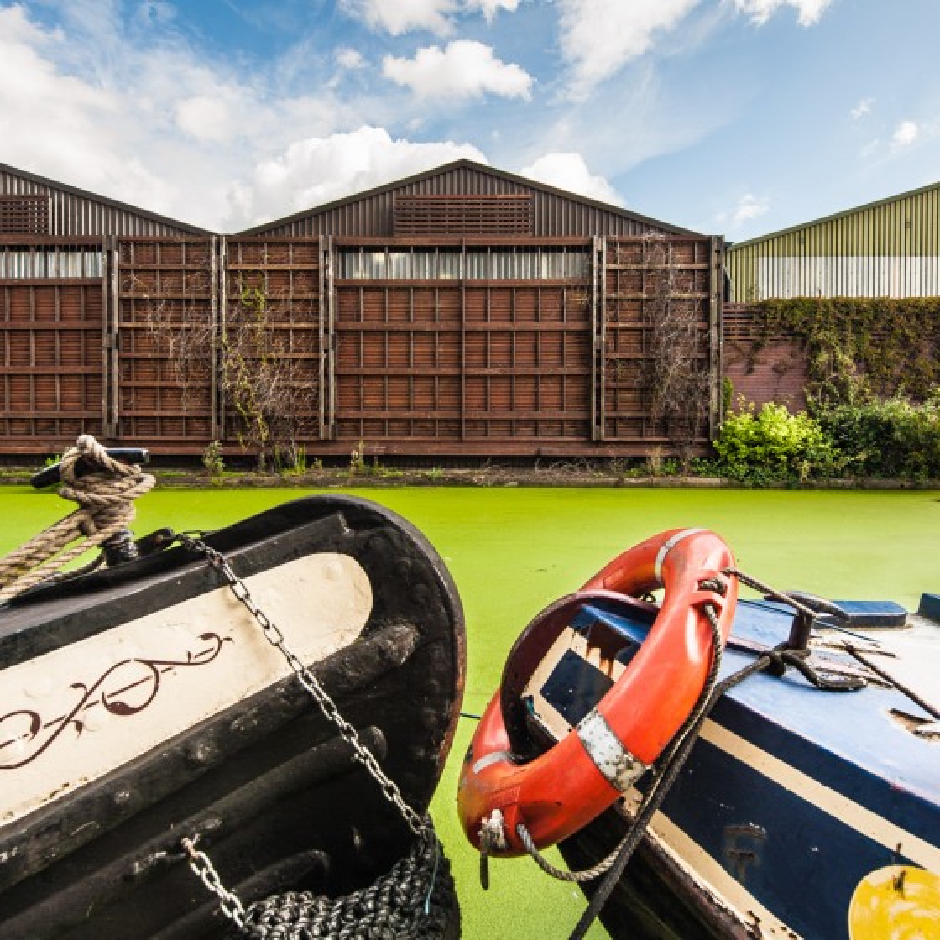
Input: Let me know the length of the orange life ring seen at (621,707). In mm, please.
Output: 720 millimetres
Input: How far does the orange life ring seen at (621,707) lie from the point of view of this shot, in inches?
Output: 61.1 inches
